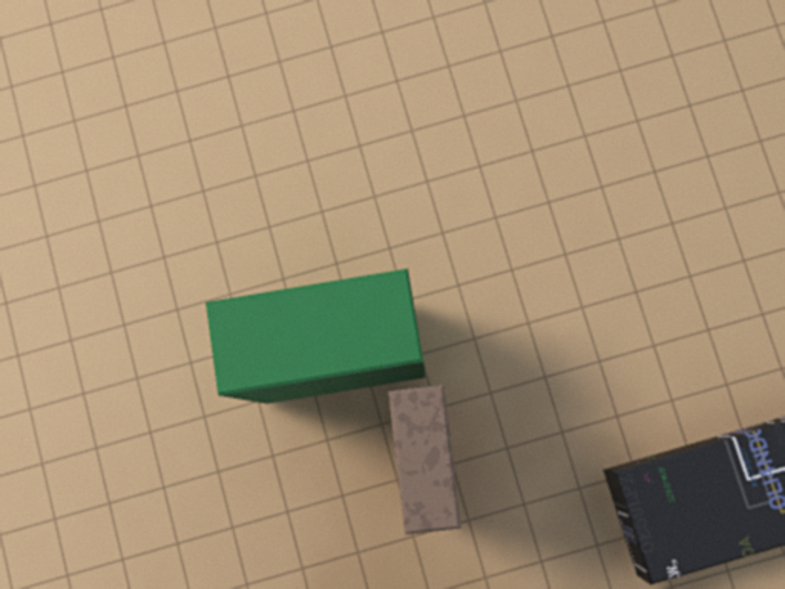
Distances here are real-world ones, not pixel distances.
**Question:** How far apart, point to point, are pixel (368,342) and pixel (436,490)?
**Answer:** 1.5 in

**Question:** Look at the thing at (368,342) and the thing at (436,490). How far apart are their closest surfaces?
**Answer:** 0.2 in

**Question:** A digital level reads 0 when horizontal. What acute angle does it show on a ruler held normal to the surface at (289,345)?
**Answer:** 90°

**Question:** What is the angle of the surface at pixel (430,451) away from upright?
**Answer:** 90°

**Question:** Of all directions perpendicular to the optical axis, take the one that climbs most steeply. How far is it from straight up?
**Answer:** 81°

